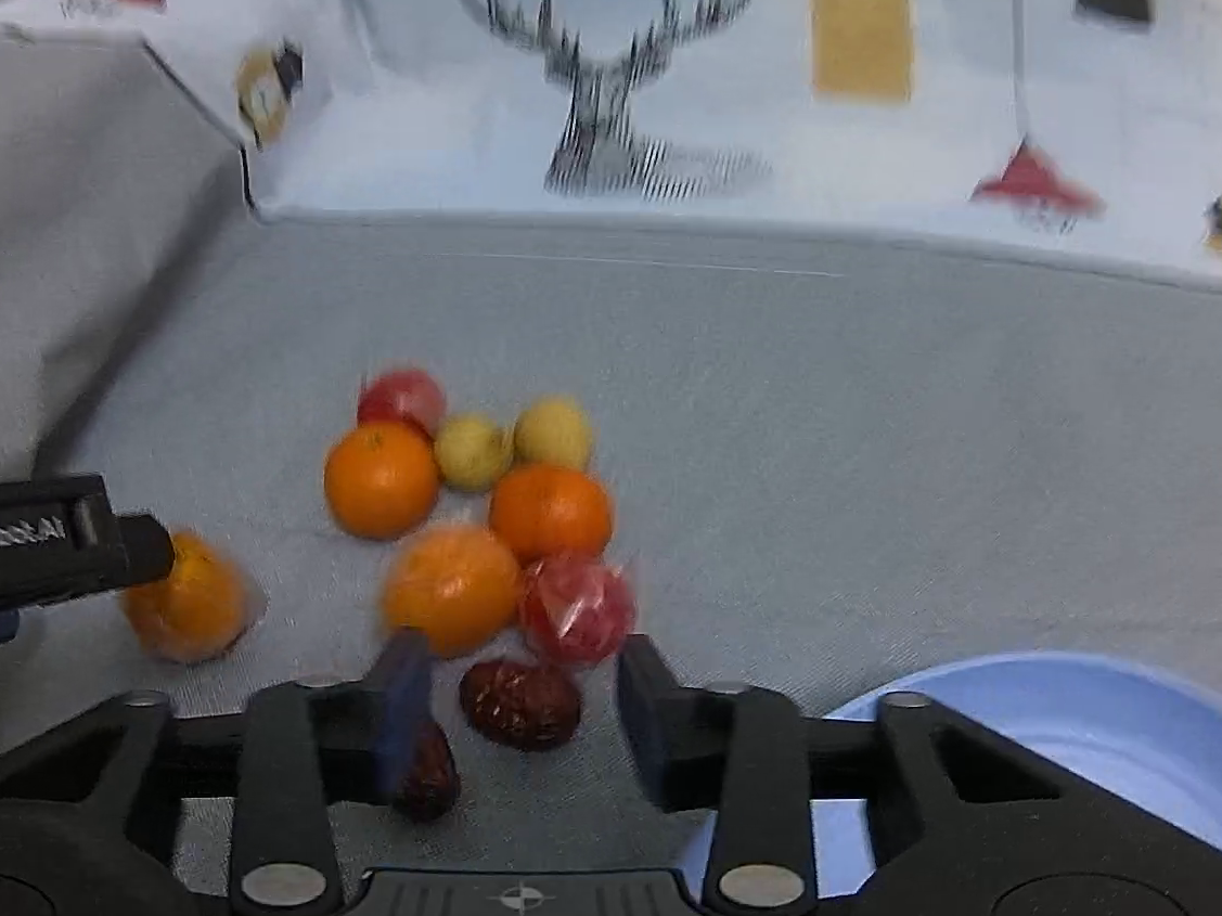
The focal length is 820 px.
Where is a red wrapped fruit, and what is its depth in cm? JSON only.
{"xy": [577, 607], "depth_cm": 21.1}
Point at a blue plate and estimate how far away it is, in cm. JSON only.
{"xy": [1204, 699], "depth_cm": 15.0}
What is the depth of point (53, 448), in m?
0.320
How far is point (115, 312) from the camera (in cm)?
32.5
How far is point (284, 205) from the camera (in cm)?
44.0
